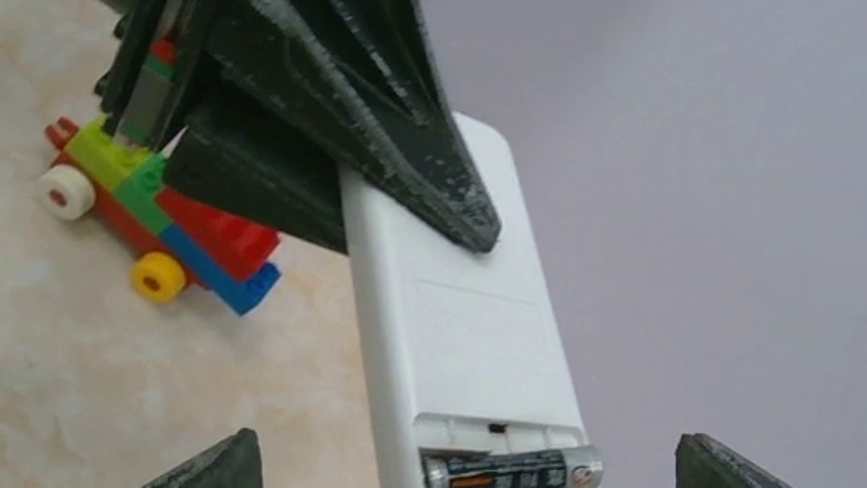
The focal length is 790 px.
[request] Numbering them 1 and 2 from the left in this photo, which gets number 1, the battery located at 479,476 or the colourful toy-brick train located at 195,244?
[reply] the colourful toy-brick train
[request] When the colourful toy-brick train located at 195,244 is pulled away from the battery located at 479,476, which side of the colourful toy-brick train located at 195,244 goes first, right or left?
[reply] left
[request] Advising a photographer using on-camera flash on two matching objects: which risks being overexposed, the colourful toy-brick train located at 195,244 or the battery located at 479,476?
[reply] the battery
